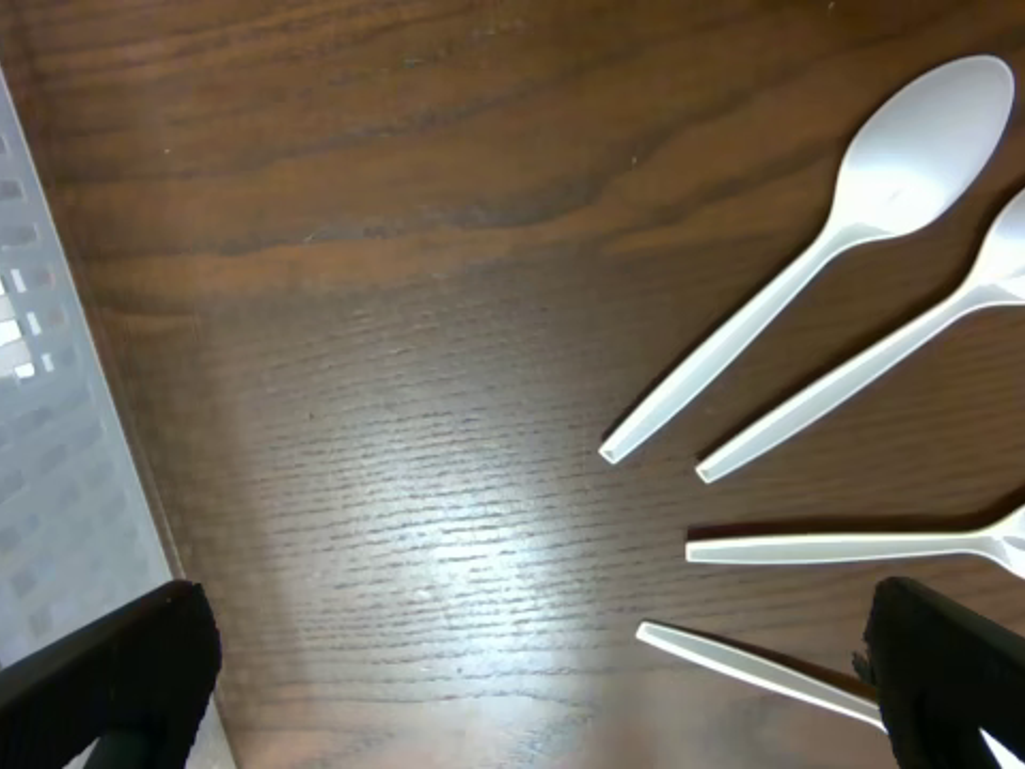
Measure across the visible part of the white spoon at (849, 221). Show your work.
Physical size: about 16.7 cm
Opposite edges: (611, 460), (1005, 66)
Size in the image = sqrt((1005 - 611)^2 + (460 - 66)^2) = 557 px
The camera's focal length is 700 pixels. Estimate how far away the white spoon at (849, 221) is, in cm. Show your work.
Distance = focal length * physical size / size in the image = 700 * 16.7 / 557 = 21.0 cm
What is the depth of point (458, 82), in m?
0.21
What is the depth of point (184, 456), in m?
0.25
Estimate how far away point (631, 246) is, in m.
0.22
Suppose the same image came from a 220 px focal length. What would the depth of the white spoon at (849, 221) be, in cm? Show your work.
Distance = focal length * physical size / size in the image = 220 * 16.7 / 557 = 6.6 cm
